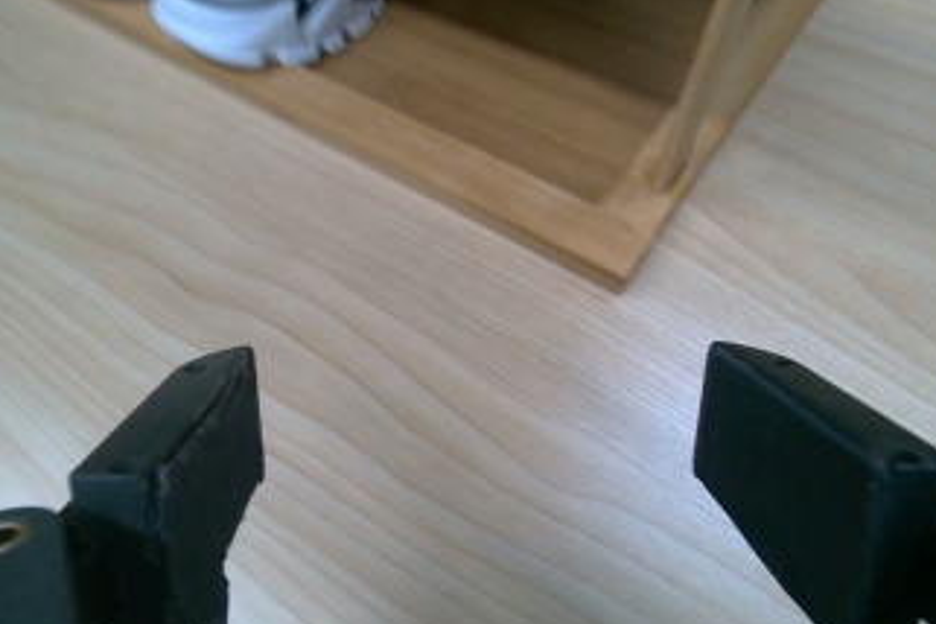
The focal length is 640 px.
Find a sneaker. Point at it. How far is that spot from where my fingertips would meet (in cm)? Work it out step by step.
Where the fingertips would meet: at (477, 375), depth ~ 11.2 cm
Sneaker: at (255, 27), depth ~ 23.8 cm
Forward = object depth - fingertip depth = 23.8 - 11.2 = 12.6 cm
Right of the fingertips ~ -7.4 cm
Down from the fingertips ~ -12.4 cm
Straight-line distance = sqrt(forward**2 + right**2 + down**2) = sqrt(12.6**2 + (-7.4)**2 + (-12.4)**2) = 19.2 cm
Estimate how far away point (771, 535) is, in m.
0.09
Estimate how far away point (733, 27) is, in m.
0.17
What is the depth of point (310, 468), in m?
0.18
